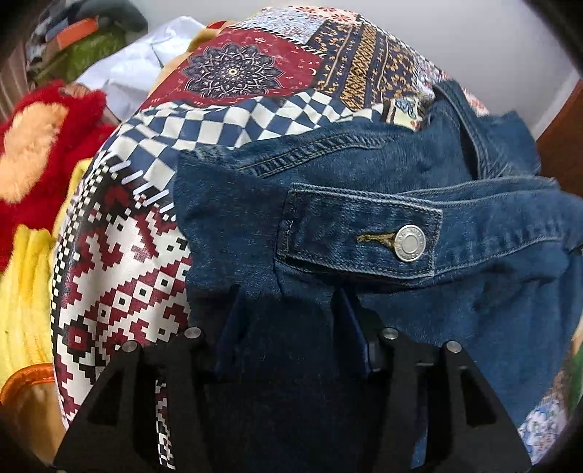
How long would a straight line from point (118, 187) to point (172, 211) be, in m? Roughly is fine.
0.04 m
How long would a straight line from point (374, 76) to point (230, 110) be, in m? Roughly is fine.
0.24 m
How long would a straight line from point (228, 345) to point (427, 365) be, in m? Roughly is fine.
0.07 m
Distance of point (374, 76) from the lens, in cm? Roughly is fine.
25 cm
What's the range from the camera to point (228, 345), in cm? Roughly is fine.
8 cm
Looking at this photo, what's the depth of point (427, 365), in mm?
56 mm
